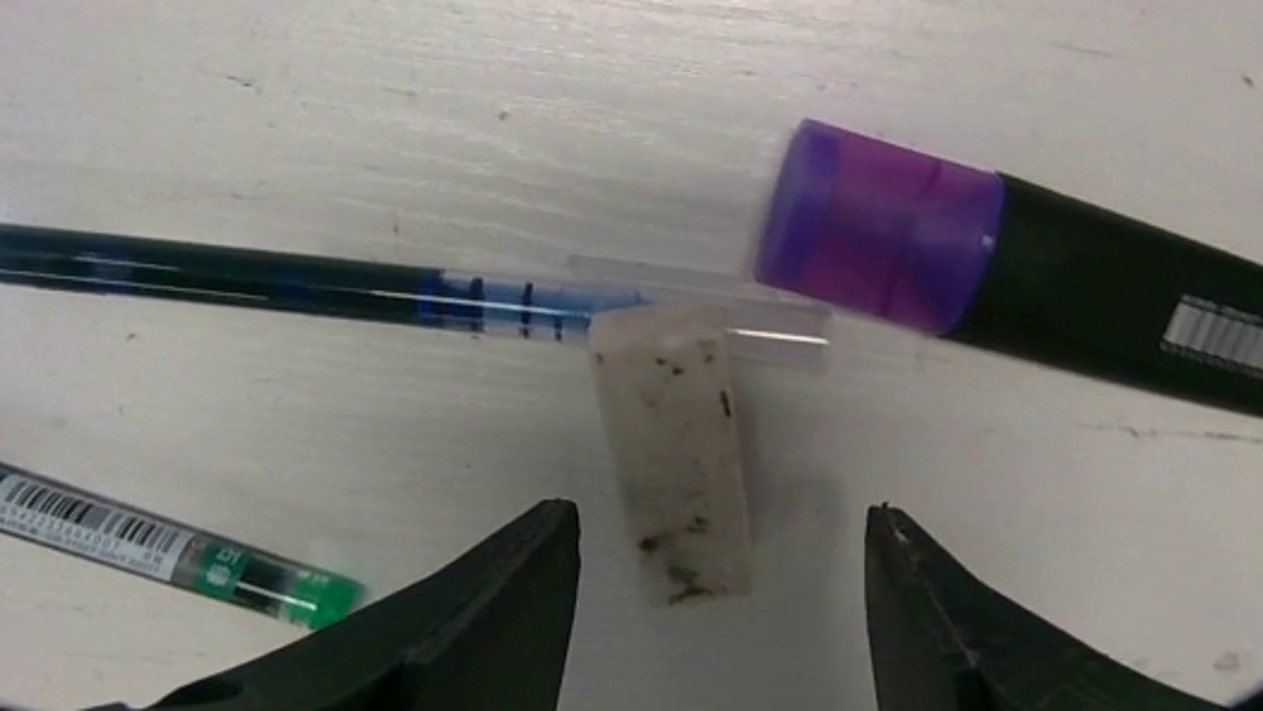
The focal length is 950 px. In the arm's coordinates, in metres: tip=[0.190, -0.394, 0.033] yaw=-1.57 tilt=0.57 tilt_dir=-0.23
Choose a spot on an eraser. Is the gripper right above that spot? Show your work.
Eraser: at (675, 450)
Spot straight below the gripper: (712, 507)
Gap right in the image ≈ -0.006 m
Gap up in the image ≈ 0.011 m
Image right, in the arm's axes = (cos(yaw), sin(yaw)) = (cos(-1.57), sin(-1.57)) = (0.001, -1.000)
Image up, in the arm's axes = (-sin(yaw), cos(yaw)) = (1.000, 0.001)
Move = gap right * image right + gap up * image up = -0.006 * (0.001, -1.000) + 0.011 * (1.000, 0.001) = (0.011, 0.006) m
New position = tip + move = (0.190, -0.394) + (0.011, 0.006) = (0.201, -0.388) m
Distance to move = sqrt(0.011^2 + 0.006^2) = 0.013 m
Lined up (within 0.02 m)? 0.013 < 0.02, so yes
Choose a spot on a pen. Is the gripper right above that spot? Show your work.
Pen: at (265, 272)
Spot straight below the gripper: (712, 507)
Gap right in the image ≈ -0.069 m
Gap up in the image ≈ 0.038 m
Image right, in the arm's axes = (cos(yaw), sin(yaw)) = (cos(-1.57), sin(-1.57)) = (0.001, -1.000)
Image up, in the arm's axes = (-sin(yaw), cos(yaw)) = (1.000, 0.001)
Move = gap right * image right + gap up * image up = -0.069 * (0.001, -1.000) + 0.038 * (1.000, 0.001) = (0.038, 0.069) m
New position = tip + move = (0.190, -0.394) + (0.038, 0.069) = (0.228, -0.325) m
Distance to move = sqrt(0.038^2 + 0.069^2) = 0.079 m
Lined up (within 0.02 m)? 0.079 >= 0.02, so no
